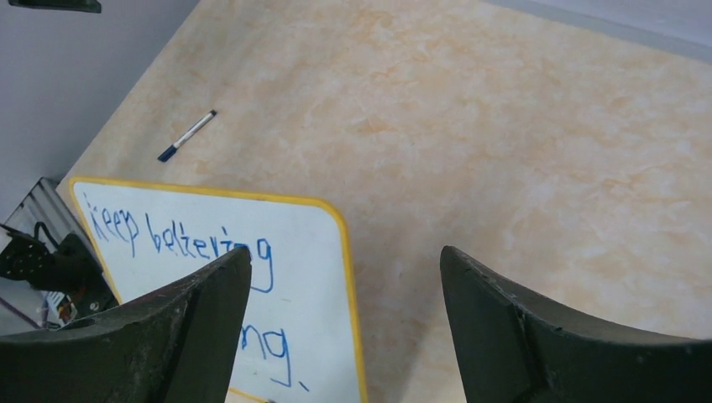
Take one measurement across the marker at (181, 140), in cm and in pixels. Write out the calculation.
True size: about 13.9 cm
Edges: (160, 161), (214, 110)
Size in the image = sqrt((214 - 160)^2 + (161 - 110)^2) = 74 px
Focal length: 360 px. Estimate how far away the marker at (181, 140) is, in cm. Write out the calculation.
Depth = focal length * true size / size in the image = 360 * 13.9 / 74 = 67.6 cm
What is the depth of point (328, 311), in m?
0.323
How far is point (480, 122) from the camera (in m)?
0.481
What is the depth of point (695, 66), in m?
0.411
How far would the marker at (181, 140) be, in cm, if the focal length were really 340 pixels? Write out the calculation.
Depth = focal length * true size / size in the image = 340 * 13.9 / 74 = 63.9 cm
